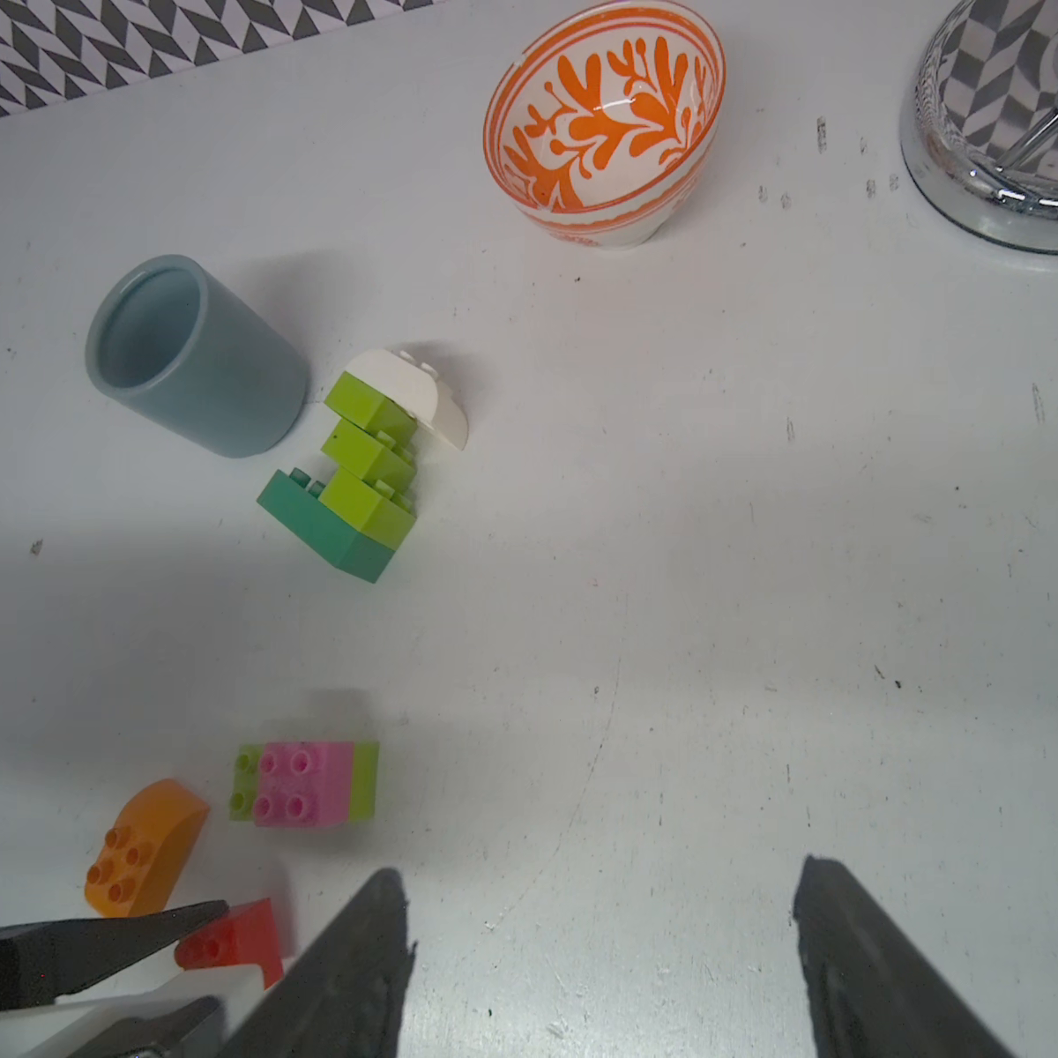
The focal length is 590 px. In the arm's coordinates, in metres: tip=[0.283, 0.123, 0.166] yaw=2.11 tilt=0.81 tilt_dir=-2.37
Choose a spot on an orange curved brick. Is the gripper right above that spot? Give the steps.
Orange curved brick: at (146, 847)
Going straight down, the gripper lands at: (668, 815)
Gap right in the image ≈ -0.234 m
Gap up in the image ≈ -0.016 m
Image right, in the arm's axes = (cos(yaw), sin(yaw)) = (cos(2.11), sin(2.11)) = (-0.513, 0.858)
Image up, in the arm's axes = (-sin(yaw), cos(yaw)) = (-0.858, -0.513)
Move = gap right × image right + gap up × image up = -0.234 × (-0.513, 0.858) + (-0.016) × (-0.858, -0.513) = (0.134, -0.193) m
New position = tip + move = (0.283, 0.123) + (0.134, -0.193) = (0.417, -0.070) m
Length of the move = √(0.134² + (-0.193)²) = 0.235 m
Lined up (within 0.02 m)? 0.235 ≥ 0.02, so no
